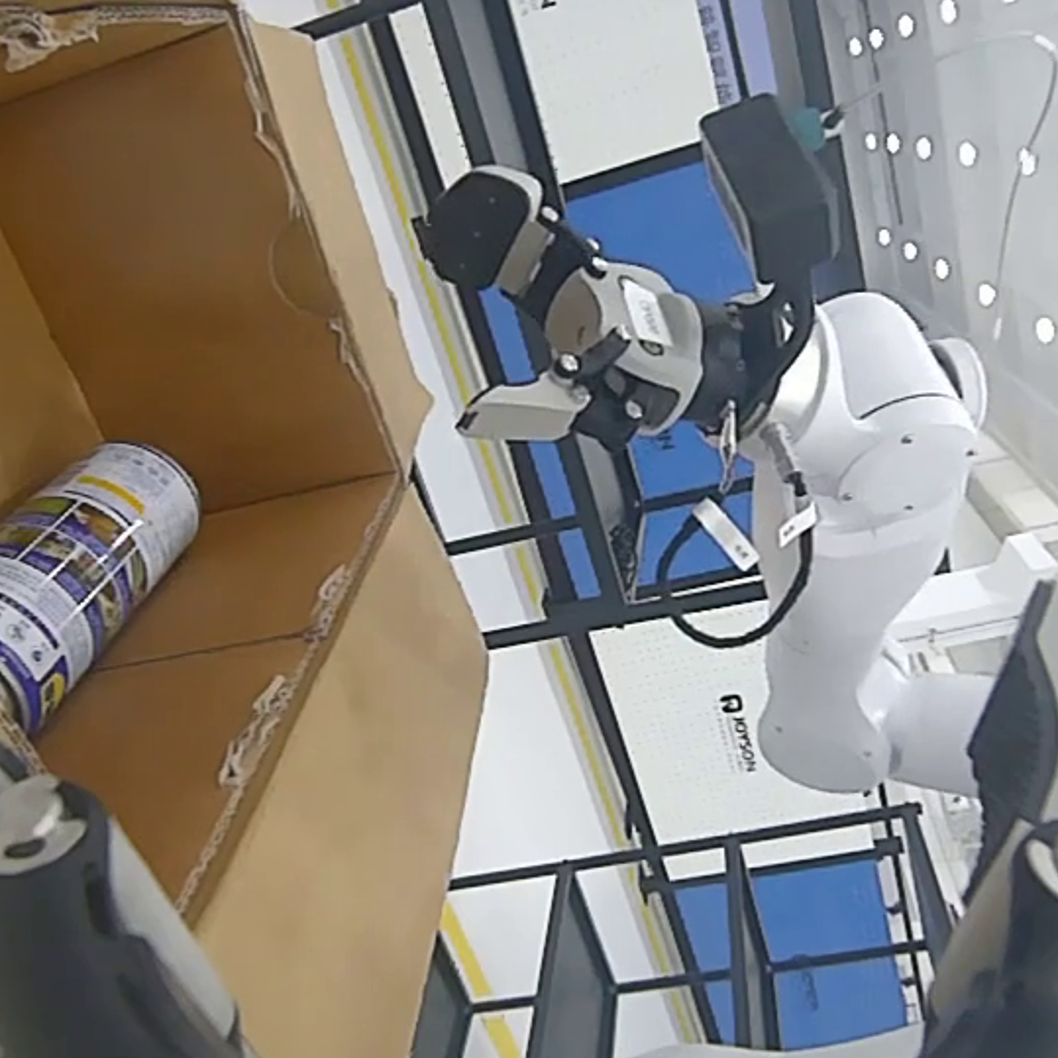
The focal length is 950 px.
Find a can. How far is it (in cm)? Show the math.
Position in the image: (50, 583)
Opposite edges: (12, 511), (122, 621)
Size in the image = √((122 - 12)² + (621 - 511)²) = 156 px
Physical size ≈ 6.1 cm
Distance from the camera = focal length · physical size / size in the image = 950 · 6.1 / 156 = 37.1 cm
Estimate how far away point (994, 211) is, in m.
5.97
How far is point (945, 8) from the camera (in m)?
5.78
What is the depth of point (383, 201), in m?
3.11
